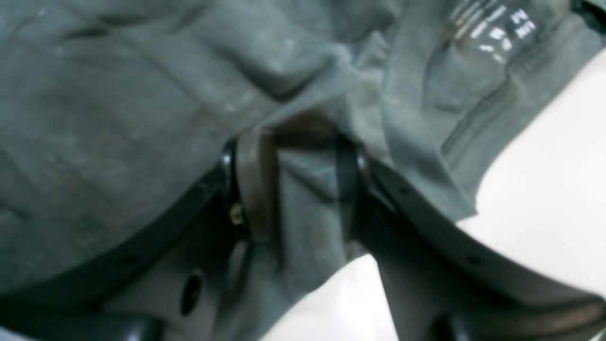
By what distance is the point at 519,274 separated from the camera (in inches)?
1.96

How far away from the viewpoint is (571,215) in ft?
0.441

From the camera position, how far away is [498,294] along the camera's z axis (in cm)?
4.6

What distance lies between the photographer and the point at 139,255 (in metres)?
0.058

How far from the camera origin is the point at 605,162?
13.2 centimetres
